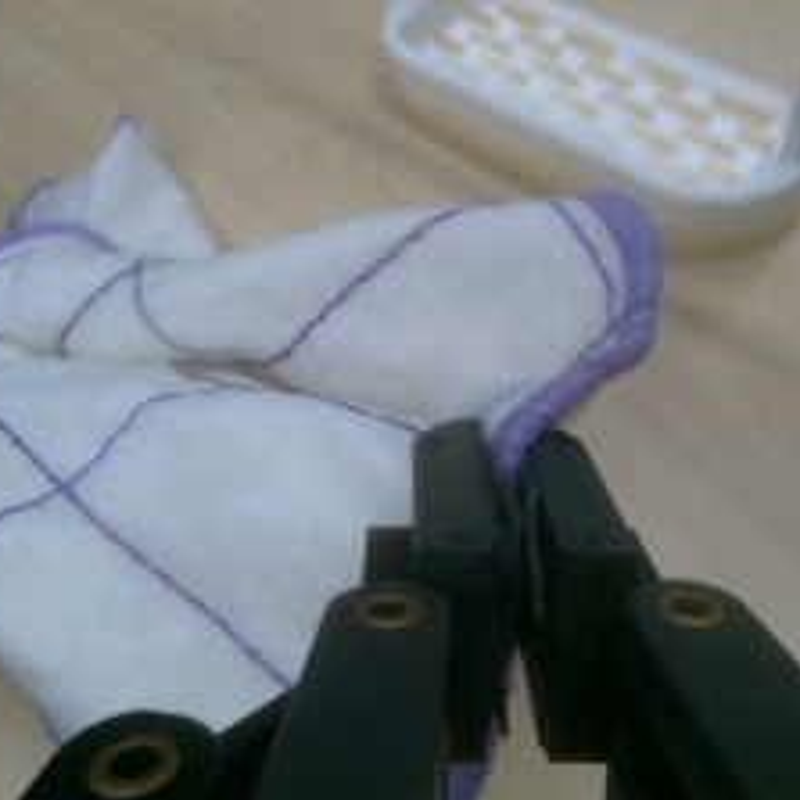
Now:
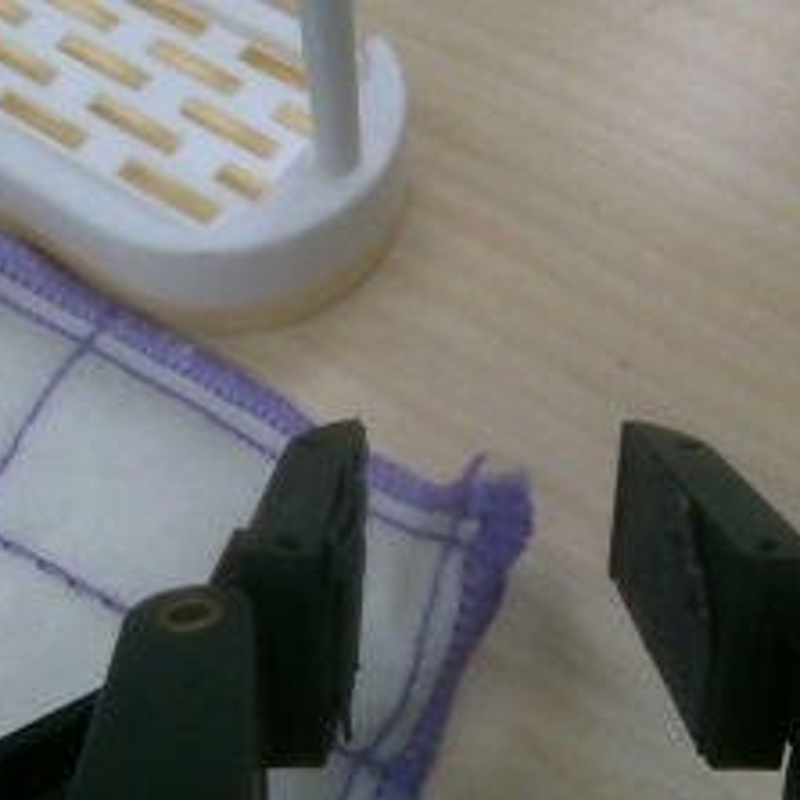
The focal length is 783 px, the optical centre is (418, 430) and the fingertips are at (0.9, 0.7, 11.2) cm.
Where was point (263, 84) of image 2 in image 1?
[726, 118]
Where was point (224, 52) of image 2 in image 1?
[702, 99]
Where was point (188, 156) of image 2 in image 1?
[685, 154]
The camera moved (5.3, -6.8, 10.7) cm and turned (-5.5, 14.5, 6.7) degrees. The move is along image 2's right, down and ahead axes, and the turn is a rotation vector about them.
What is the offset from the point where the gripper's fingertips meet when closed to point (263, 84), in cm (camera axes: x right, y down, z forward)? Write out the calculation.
Same point in image 1: (726, 118)
Lens distortion: small
With the camera's turn undone = (726, 118) rotated by (5.5, -14.5, -6.7) degrees = (481, 26)
Disparity in x = 481 - 263 = 218 px
Pixels from centre = 481 - 418 = 63 px
Depth = (focal length × move right - pixels from centre × move ahead) / disparity = (783 × 5.3 - 63 × 10.7) / 218 = (4149.9 - 674.1) / 218 = 3475.8 / 218 = 15.9 cm
Right of the camera = (x - centre x) × depth / focal length = (263 - 418) × 15.9 / 783 = -3.1 cm
Down from the camera = (y - centre y) × depth / focal length = (84 - 430) × 15.9 / 783 = -7.0 cm
From the fingertips = (right, down, depth) - fingertips = (-3.1, -7.0, 15.9) - (0.9, 0.7, 11.2) = (-4.0, -7.7, 4.7) cm
Between the fingers? no
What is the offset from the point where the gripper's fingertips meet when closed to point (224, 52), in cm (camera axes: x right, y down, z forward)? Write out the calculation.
Same point in image 1: (702, 99)
Lens distortion: small
With the camera's turn undone = (702, 99) rotated by (5.5, -14.5, -6.7) degrees = (457, 7)
Disparity in x = 457 - 224 = 233 px
Pixels from centre = 457 - 418 = 39 px
Depth = (focal length × move right - pixels from centre × move ahead) / disparity = (783 × 5.3 - 39 × 10.7) / 233 = (4149.9 - 417.3) / 233 = 3732.6 / 233 = 16.0 cm
Right of the camera = (x - centre x) × depth / focal length = (224 - 418) × 16.0 / 783 = -4.0 cm
Down from the camera = (y - centre y) × depth / focal length = (52 - 430) × 16.0 / 783 = -7.7 cm
From the fingertips = (right, down, depth) - fingertips = (-4.0, -7.7, 16.0) - (0.9, 0.7, 11.2) = (-4.9, -8.4, 4.8) cm
Between the fingers? no
